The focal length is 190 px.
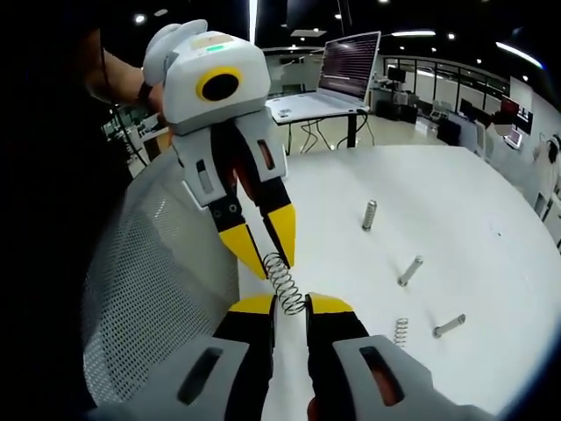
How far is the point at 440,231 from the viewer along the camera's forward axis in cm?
27.1

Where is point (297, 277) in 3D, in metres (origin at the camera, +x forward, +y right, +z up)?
(0.248, 0.014, -0.088)

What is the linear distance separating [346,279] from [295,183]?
25.5 centimetres

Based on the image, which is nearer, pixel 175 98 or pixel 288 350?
pixel 175 98

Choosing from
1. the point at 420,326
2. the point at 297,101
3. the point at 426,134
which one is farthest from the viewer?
the point at 426,134

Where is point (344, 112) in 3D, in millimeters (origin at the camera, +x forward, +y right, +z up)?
(415, 149, 265)

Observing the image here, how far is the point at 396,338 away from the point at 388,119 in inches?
205.62

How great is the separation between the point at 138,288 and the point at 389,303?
1.007 feet

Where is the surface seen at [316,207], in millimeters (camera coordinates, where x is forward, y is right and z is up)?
(355, 56, 14)

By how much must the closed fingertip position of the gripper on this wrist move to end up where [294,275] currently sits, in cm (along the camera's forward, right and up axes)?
(12.5, 0.6, -2.4)

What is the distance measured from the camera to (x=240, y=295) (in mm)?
235

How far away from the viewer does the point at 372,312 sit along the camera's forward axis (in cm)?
19.5

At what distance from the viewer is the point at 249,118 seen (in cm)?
13.3

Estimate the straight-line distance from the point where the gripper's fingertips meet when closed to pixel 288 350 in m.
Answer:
0.107

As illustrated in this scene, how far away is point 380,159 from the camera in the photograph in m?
0.498

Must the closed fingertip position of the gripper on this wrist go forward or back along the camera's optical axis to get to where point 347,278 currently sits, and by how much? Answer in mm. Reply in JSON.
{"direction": "forward", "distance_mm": 113}

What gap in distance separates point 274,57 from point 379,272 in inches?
257.04

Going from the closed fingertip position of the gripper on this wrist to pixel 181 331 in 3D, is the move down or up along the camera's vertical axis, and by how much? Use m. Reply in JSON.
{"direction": "down", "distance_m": 0.083}

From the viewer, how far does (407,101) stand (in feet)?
11.543

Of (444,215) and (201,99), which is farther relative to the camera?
(444,215)

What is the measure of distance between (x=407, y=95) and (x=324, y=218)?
5.435m

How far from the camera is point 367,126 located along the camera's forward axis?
3.228m

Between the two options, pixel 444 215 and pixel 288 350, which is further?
pixel 444 215

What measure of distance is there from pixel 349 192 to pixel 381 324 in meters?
0.273

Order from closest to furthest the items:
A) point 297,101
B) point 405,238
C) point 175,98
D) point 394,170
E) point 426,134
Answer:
point 175,98 → point 405,238 → point 394,170 → point 297,101 → point 426,134

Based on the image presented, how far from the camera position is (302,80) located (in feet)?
15.666

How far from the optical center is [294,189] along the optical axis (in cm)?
40.9
